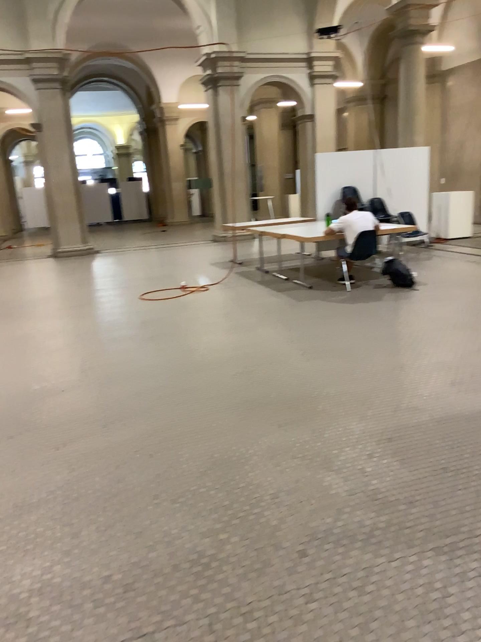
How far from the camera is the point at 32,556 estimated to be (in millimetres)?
2316

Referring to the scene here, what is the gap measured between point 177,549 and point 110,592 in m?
0.33

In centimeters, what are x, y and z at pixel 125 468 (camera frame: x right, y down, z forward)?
(-64, 87, 300)

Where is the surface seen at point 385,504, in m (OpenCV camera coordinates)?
(0.69, 0.89, 2.50)

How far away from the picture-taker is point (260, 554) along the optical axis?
2227mm

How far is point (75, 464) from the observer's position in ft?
10.1

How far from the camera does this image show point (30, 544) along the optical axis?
2402mm

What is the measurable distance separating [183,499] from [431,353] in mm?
2661

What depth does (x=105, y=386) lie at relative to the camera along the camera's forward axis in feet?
13.9

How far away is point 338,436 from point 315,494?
63 centimetres

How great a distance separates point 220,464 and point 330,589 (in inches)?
42.5

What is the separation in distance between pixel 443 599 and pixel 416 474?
0.85 metres

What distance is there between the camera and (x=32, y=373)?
4637mm

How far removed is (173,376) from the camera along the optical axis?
4.37 meters

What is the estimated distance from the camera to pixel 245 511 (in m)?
2.52

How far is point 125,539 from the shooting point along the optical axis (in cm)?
239

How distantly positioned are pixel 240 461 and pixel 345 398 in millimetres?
1081

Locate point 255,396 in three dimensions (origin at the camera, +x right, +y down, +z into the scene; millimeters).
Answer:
(117, 598, 3871)
